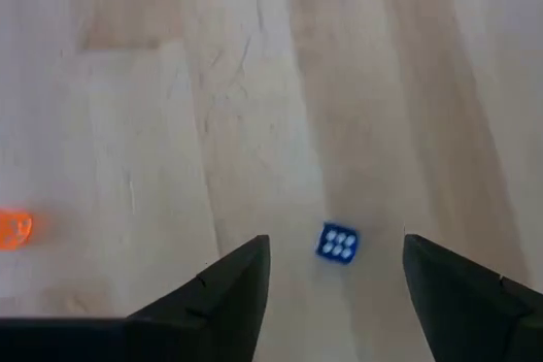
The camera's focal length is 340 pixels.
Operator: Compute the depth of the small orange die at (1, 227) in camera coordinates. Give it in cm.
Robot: The small orange die at (1, 227) sits 12.8 cm from the camera.
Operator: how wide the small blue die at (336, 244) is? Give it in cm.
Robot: The physical width of the small blue die at (336, 244) comes out to 1.5 cm.
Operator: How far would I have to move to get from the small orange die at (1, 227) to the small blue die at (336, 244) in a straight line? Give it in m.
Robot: The direct distance between the small orange die at (1, 227) and the small blue die at (336, 244) works out to 0.130 m.
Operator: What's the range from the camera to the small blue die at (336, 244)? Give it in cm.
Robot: The depth of the small blue die at (336, 244) is 13.5 cm.
